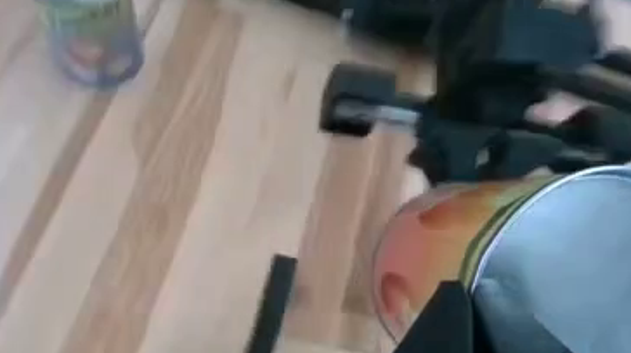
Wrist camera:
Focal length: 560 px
The scene depth at pixel (205, 222) is 45.8 centimetres.
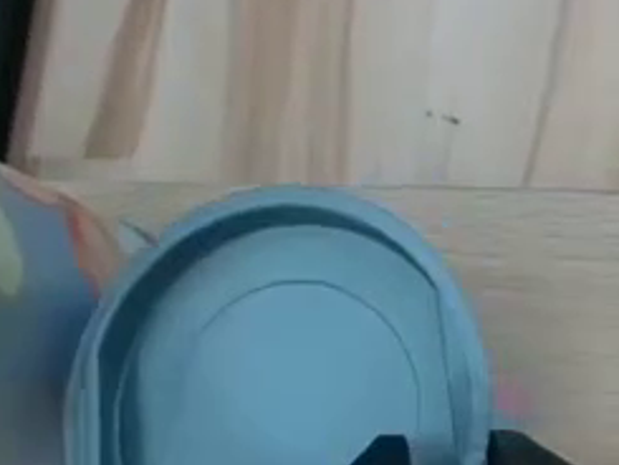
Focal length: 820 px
The scene depth at pixel (519, 438) is 9.9 centimetres.
